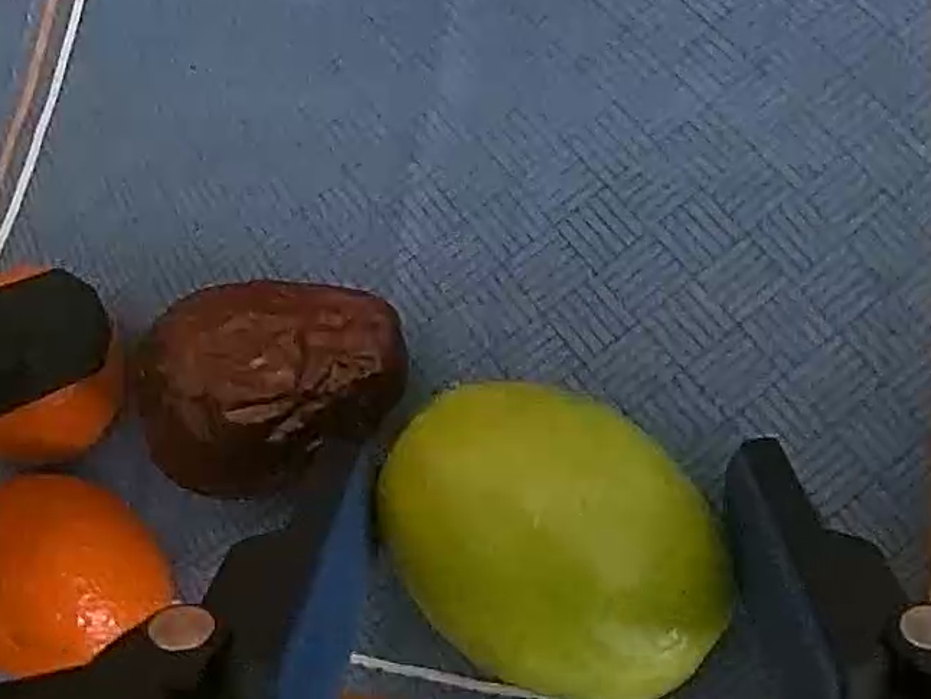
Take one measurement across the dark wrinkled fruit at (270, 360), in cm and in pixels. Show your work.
True size ≈ 3.2 cm
Edges: (270, 281), (270, 492)
Size in the image = 492 - 281 = 211 px
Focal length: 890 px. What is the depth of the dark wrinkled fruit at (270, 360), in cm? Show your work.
Depth = focal length × true size / size in the image = 890 × 3.2 / 211 = 13.5 cm
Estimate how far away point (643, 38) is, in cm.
15.6
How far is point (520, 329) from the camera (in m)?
0.14
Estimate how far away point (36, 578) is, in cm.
11.1
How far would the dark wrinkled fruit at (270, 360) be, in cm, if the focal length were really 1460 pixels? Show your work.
Depth = focal length × true size / size in the image = 1460 × 3.2 / 211 = 22.1 cm
